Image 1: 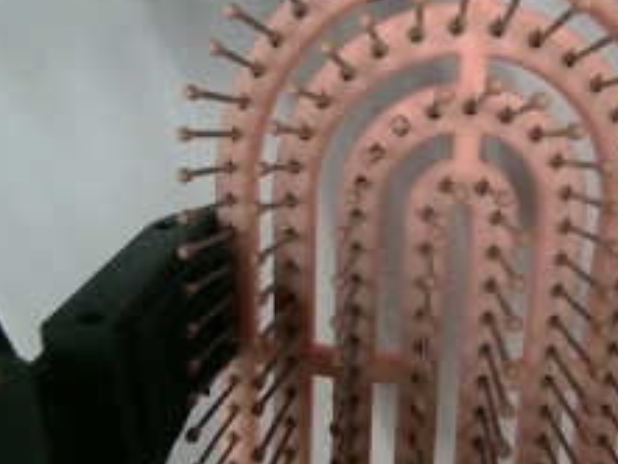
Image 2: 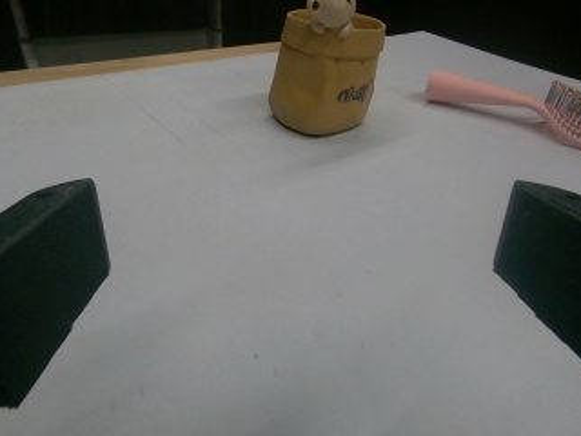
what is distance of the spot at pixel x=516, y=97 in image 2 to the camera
36.4cm
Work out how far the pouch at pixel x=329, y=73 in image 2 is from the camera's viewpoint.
27.7cm
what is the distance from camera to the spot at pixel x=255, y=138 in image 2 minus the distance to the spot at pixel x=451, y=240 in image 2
7.1cm
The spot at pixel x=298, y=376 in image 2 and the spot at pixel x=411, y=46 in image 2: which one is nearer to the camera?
The spot at pixel x=298, y=376 in image 2
